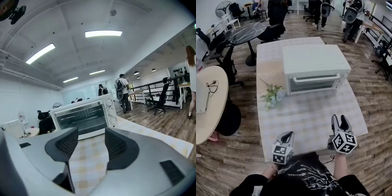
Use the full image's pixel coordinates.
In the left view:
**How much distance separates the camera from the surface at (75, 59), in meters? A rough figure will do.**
About 3.5 m.

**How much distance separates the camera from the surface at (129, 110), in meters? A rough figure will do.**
About 2.6 m.

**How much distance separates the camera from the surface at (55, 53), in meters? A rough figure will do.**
About 2.3 m.

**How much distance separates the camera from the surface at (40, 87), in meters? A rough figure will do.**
About 2.9 m.

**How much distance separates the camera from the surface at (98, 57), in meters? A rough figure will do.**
About 4.0 m.

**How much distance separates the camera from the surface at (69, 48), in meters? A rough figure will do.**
About 2.4 m.

